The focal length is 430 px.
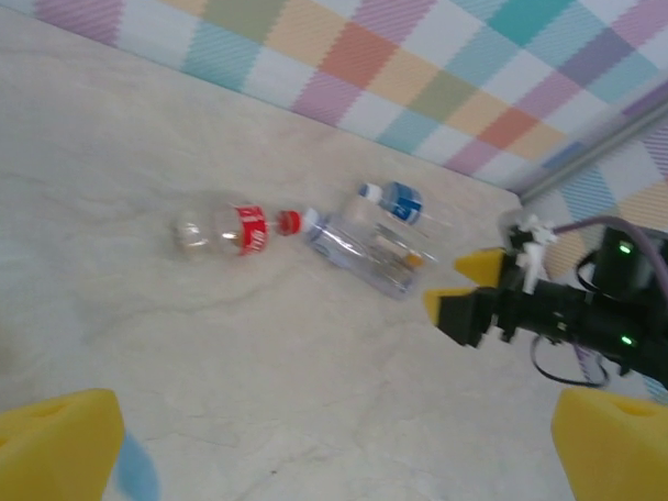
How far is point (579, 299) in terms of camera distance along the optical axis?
41.8 cm

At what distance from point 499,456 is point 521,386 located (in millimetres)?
136

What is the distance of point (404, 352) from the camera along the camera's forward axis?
23.00 inches

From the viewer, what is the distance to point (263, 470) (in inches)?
16.38

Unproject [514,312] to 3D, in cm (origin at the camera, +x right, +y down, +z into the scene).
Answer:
(17.8, 6.1, 42.3)

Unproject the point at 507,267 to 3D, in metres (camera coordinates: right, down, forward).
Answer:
(0.202, 0.020, 0.503)

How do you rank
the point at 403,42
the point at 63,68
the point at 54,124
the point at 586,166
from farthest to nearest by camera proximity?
the point at 586,166 > the point at 403,42 > the point at 63,68 > the point at 54,124

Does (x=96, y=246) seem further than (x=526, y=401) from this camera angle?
No

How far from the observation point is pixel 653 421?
2.88 inches

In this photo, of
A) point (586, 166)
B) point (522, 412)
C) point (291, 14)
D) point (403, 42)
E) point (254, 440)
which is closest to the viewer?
point (254, 440)

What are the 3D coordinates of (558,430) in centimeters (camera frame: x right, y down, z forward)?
(4.8, 3.9, 9.2)

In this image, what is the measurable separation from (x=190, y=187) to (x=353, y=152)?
0.304 metres

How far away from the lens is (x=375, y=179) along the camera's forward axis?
723mm

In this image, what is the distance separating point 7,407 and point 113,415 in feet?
1.087

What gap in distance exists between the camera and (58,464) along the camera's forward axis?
0.243 ft

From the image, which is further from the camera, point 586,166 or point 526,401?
point 586,166

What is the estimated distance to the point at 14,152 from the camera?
0.424 m

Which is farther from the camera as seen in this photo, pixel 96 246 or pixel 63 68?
pixel 63 68

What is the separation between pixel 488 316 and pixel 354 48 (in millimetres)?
423

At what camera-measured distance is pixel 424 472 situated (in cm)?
51.3

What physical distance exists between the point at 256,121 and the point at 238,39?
111 millimetres

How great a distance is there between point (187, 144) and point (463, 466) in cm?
54.0

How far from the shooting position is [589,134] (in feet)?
2.801
